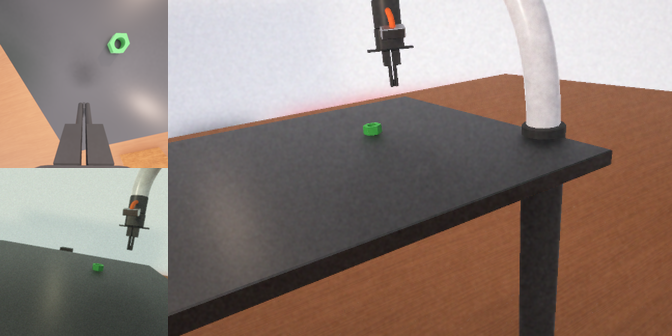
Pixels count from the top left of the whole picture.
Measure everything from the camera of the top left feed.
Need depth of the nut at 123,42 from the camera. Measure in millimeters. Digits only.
176
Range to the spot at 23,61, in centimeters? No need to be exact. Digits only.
20
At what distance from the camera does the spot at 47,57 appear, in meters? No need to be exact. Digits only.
0.20
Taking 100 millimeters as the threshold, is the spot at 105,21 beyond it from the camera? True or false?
True.
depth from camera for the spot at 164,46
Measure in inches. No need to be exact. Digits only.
7
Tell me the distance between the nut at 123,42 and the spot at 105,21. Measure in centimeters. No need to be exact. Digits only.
6
